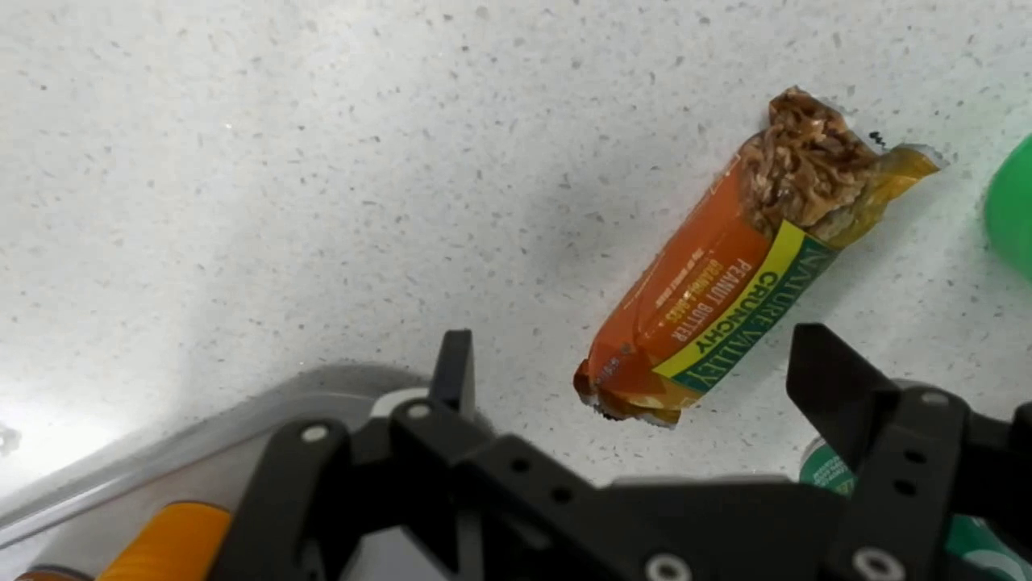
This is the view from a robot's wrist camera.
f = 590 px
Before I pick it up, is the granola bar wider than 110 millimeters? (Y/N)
N
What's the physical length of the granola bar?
119 millimeters
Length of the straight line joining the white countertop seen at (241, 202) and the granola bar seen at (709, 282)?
162 millimeters
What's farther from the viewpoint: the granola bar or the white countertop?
The white countertop
